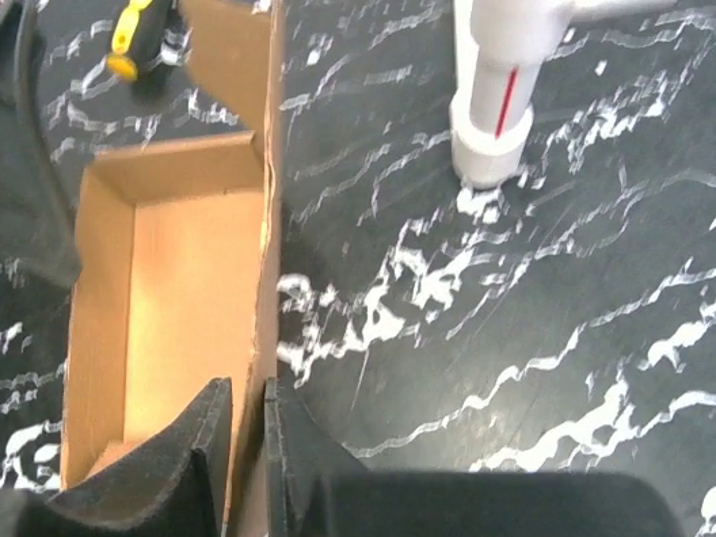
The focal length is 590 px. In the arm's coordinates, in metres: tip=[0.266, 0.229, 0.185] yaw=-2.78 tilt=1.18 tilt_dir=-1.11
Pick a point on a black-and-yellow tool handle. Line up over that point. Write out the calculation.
Black-and-yellow tool handle: pixel (137, 33)
Spot straight below the gripper: (331, 444)
Offset right in the image ≈ -0.107 m
Offset up in the image ≈ 0.251 m
Image right, in the arm's axes = (cos(yaw), sin(yaw)) = (cos(-2.78), sin(-2.78)) = (-0.935, -0.354)
Image up, in the arm's axes = (-sin(yaw), cos(yaw)) = (0.354, -0.935)
Move = offset right × image right + offset up × image up = -0.107 × (-0.935, -0.354) + 0.251 × (0.354, -0.935) = (0.189, -0.197) m
Target = tip + move = (0.266, 0.229) + (0.189, -0.197) = (0.455, 0.032) m
Distance to move = √(0.189² + (-0.197)²) = 0.273 m
Already lined up (within 0.02 m)? 0.273 ≥ 0.02, so no
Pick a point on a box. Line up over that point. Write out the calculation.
Box: pixel (172, 328)
Spot straight below the gripper: (331, 444)
Offset right in the image ≈ -0.087 m
Offset up in the image ≈ 0.066 m
Image right, in the arm's axes = (cos(yaw), sin(yaw)) = (cos(-2.78), sin(-2.78)) = (-0.935, -0.354)
Image up, in the arm's axes = (-sin(yaw), cos(yaw)) = (0.354, -0.935)
Move = offset right × image right + offset up × image up = -0.087 × (-0.935, -0.354) + 0.066 × (0.354, -0.935) = (0.105, -0.031) m
Target = tip + move = (0.266, 0.229) + (0.105, -0.031) = (0.371, 0.198) m
Distance to move = √(0.105² + (-0.031)²) = 0.109 m
Already lined up (within 0.02 m)? 0.109 ≥ 0.02, so no
